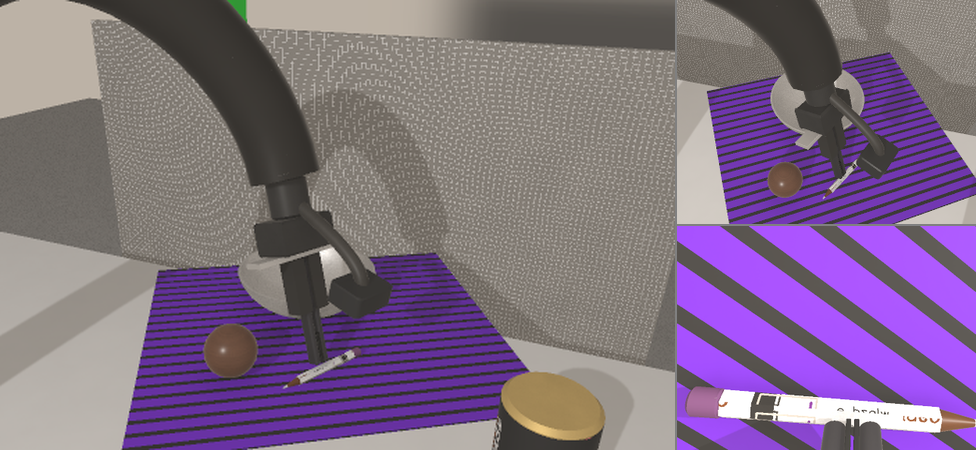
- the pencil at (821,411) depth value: 3.8 in
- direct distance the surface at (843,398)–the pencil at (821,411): 0.5 in
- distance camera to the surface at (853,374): 4.1 in
